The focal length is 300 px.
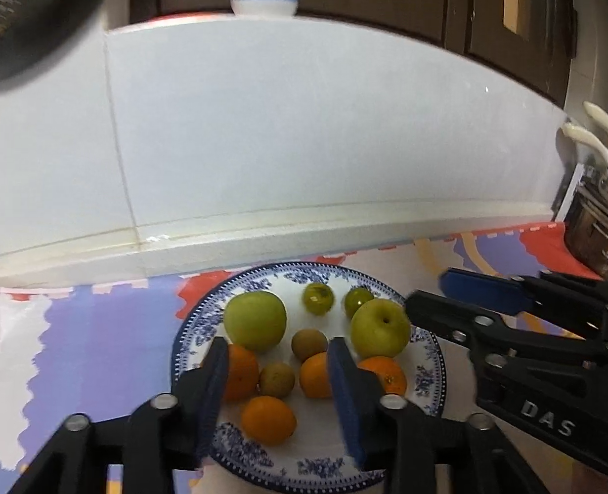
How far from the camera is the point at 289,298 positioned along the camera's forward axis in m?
0.280

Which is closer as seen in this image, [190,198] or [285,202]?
[190,198]

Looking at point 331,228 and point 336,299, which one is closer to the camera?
point 336,299

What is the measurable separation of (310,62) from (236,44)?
0.209 feet

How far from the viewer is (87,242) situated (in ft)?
0.808

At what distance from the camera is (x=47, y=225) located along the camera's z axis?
22.0 cm

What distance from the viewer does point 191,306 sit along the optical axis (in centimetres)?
26.2

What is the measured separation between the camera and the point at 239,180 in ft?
0.887

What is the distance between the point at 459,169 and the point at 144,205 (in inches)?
14.34

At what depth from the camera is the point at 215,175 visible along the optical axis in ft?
0.852

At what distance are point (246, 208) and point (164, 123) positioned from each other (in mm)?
114

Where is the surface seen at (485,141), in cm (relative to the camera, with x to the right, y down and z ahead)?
(23.9, -14.1, 33.0)

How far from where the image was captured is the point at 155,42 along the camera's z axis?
174 millimetres

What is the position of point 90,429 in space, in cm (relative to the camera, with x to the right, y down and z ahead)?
(-5.9, 5.0, 5.8)

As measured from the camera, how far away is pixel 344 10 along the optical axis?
25.5cm

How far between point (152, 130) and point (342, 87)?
0.554 feet

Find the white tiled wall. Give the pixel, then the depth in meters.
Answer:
(307, 130), 0.262 meters

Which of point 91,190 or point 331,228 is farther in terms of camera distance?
point 331,228
